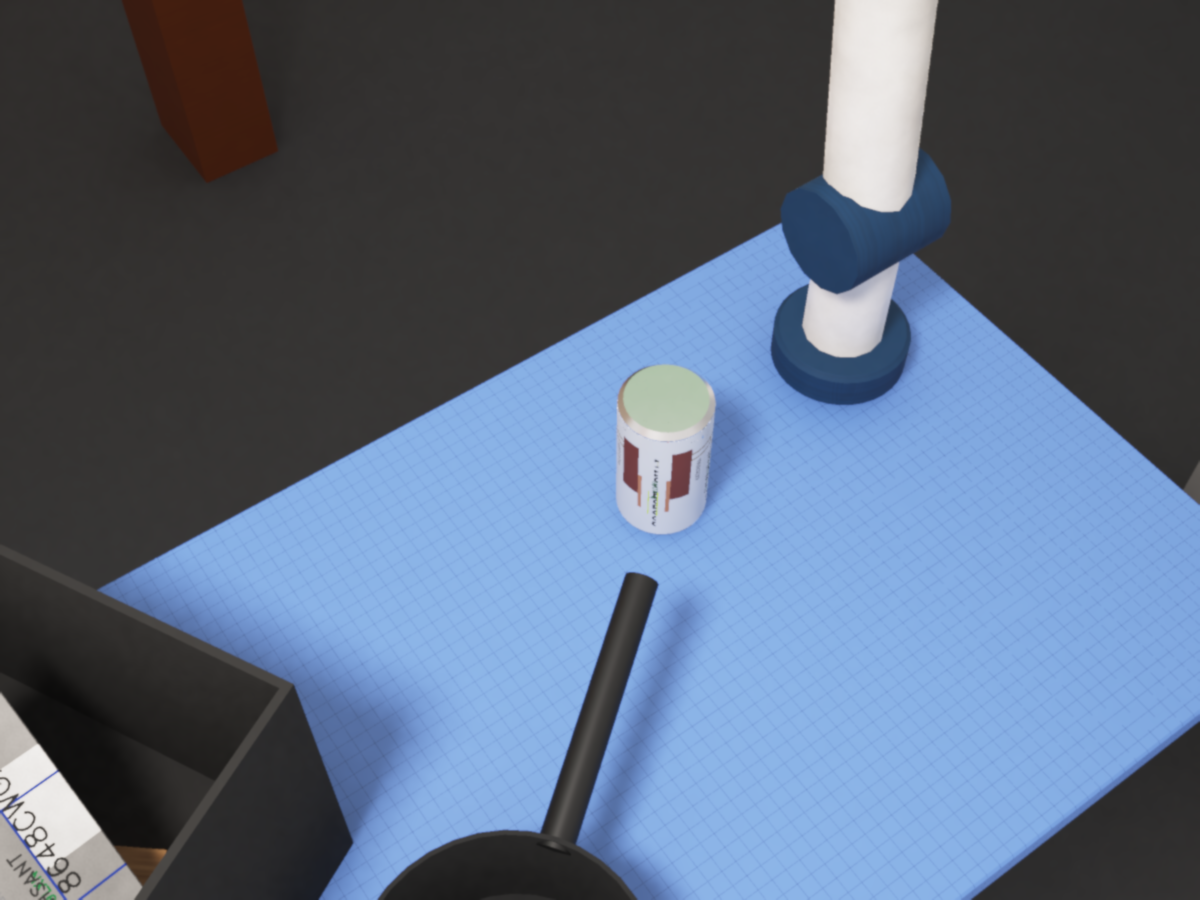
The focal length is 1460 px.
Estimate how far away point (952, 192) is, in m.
2.544
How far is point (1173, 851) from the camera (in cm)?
185.1
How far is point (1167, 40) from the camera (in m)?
2.782
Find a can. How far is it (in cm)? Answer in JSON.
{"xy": [663, 447], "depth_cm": 97.0}
